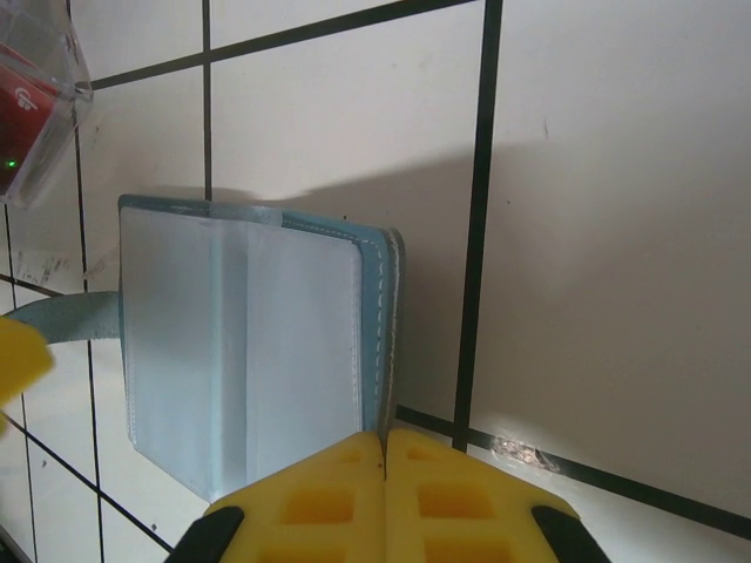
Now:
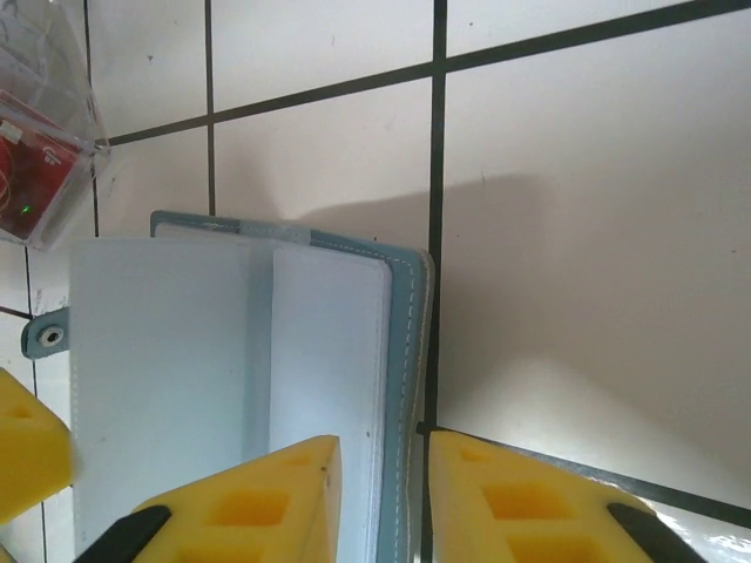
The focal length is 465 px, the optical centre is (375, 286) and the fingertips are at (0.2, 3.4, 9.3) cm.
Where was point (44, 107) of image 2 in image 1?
[15, 41]
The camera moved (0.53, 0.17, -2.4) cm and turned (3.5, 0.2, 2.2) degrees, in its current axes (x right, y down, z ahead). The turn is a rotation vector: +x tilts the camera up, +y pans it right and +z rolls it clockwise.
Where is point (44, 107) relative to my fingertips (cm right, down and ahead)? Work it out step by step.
In image 1: (15, 41)
Lens distortion: small
Without the rotation = (15, 41) rotated by (-3.5, -0.2, -2.2) degrees = (14, 89)
Disparity in x = 14 - 44 = -30 px
Pixels from centre = 14 - 375 = -361 px
Depth = (focal length * move right - pixels from centre * move ahead) / disparity = (465 * 0.53 - (-361) * (-2.4)) / (-30) = (246.45 - 866.4) / (-30) = -619.95 / (-30) = 20.7 cm
Right of the camera ~ -14.9 cm
Down from the camera ~ -8.1 cm
From the fingertips = (right, down, depth) - fingertips = (-14.9, -8.1, 20.7) - (0.2, 3.4, 9.3) = (-15.1, -11.5, 11.4) cm
Between the fingers? no
